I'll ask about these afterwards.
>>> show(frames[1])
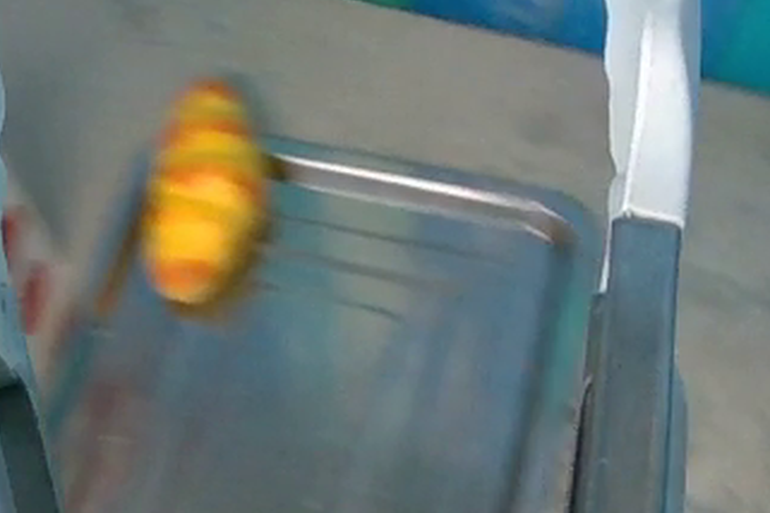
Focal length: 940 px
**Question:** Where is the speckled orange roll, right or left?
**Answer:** left

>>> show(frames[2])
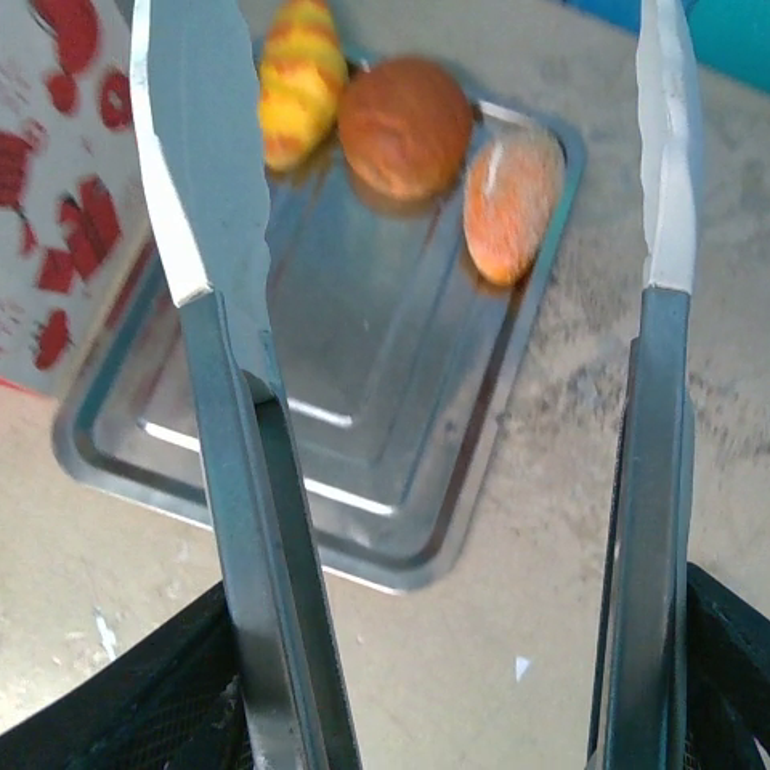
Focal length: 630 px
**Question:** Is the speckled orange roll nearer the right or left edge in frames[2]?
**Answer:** right

